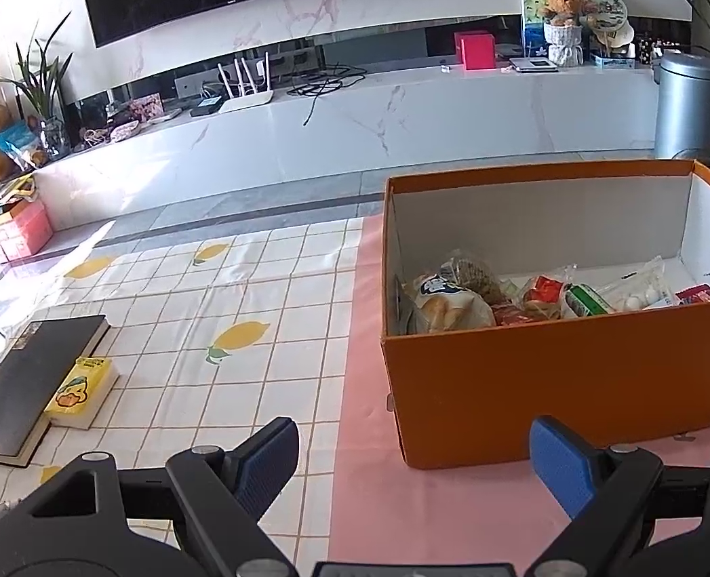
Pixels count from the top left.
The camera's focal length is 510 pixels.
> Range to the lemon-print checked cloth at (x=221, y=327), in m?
Roughly 0.490 meters.
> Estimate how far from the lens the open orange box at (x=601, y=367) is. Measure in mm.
257 millimeters or so.
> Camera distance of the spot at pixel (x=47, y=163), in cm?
It's roughly 182.1 centimeters from the lens.
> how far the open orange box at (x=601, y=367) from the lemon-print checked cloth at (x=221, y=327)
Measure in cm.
roughly 35.7 centimeters
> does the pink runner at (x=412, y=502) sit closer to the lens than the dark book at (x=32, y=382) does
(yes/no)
yes
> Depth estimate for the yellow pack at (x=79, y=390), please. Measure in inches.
Roughly 16.4 inches from the viewpoint.
